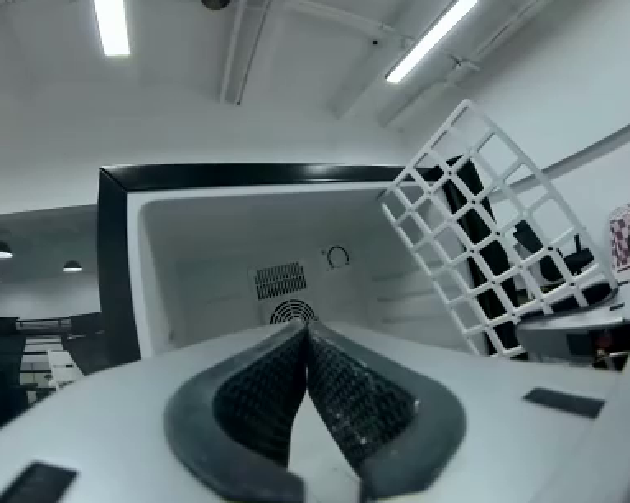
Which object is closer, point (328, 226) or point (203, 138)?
point (328, 226)

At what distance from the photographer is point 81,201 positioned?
5.962 ft

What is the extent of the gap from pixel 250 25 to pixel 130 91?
1.58 metres

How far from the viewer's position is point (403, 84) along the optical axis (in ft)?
9.21

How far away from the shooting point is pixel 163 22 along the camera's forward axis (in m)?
1.42

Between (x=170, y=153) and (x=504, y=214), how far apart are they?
4.12 m

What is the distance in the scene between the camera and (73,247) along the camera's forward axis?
8.524 ft

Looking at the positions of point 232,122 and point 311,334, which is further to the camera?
point 232,122

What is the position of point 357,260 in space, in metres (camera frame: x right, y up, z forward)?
(0.082, -0.018, 0.479)

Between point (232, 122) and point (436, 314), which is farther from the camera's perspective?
point (232, 122)

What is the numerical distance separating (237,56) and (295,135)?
119.8 cm

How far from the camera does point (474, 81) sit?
2475 mm

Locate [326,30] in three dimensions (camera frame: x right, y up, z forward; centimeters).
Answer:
(15.0, 225.9, 193.2)

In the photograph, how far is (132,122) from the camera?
2036mm

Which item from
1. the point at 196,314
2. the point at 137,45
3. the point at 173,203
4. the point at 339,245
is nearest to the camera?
the point at 173,203

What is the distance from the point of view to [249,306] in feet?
1.21

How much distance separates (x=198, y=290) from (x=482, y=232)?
40.0 cm

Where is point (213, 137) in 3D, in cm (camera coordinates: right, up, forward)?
(-115.7, 126.5, 245.4)

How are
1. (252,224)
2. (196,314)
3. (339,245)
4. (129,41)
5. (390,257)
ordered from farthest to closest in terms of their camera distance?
1. (129,41)
2. (339,245)
3. (390,257)
4. (196,314)
5. (252,224)

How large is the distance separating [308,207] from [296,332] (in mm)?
177

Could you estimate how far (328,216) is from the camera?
31.9 cm

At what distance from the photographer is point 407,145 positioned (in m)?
3.69

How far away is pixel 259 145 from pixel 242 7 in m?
1.51
